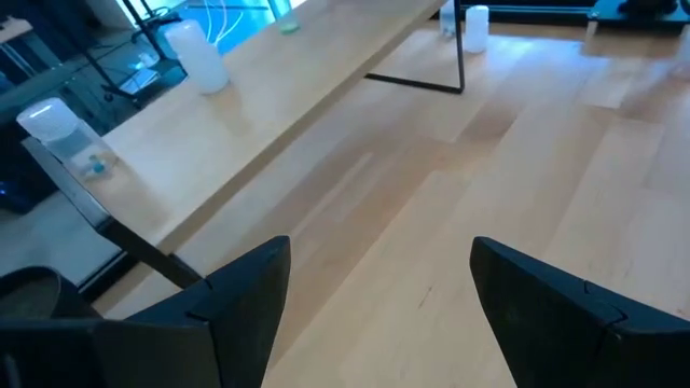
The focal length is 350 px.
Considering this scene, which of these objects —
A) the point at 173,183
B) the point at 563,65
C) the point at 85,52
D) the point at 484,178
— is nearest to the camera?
the point at 173,183

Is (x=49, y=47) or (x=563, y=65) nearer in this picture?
(x=563, y=65)

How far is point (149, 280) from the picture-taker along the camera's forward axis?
1.313 ft

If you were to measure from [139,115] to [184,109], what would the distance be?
55 millimetres

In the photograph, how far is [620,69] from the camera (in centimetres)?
44.3

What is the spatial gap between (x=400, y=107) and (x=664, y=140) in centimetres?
30.0

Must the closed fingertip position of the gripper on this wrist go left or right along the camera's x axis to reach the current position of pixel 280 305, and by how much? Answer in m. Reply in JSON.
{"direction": "left", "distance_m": 0.029}

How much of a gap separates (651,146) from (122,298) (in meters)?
0.59

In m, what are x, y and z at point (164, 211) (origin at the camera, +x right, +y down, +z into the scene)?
(-0.127, 0.010, 0.240)

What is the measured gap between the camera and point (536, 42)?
532 millimetres

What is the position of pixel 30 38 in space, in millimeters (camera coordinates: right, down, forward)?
(-2010, -1007, 2192)

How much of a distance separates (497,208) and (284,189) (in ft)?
0.83

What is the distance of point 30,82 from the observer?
2176mm

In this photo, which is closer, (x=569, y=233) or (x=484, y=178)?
(x=569, y=233)

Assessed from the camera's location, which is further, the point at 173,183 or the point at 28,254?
the point at 28,254

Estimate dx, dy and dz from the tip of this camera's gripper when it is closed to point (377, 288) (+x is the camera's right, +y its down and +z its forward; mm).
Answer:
(18, 65, 214)

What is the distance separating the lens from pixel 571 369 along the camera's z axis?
65mm

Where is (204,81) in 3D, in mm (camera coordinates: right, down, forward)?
(-139, -112, 335)

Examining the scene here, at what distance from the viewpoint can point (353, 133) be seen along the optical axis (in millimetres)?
495

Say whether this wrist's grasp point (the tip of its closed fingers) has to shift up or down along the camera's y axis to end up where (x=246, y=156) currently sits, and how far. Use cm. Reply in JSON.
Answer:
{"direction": "up", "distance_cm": 4.9}

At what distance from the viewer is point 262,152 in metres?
0.26

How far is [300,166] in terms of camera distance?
18.63 inches

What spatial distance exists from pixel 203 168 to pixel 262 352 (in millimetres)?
206

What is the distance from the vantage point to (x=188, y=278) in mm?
246

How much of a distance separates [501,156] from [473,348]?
21.9 centimetres

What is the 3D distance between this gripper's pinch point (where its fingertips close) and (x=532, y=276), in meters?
0.04

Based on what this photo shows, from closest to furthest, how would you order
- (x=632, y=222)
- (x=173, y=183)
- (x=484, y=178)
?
(x=173, y=183) < (x=632, y=222) < (x=484, y=178)
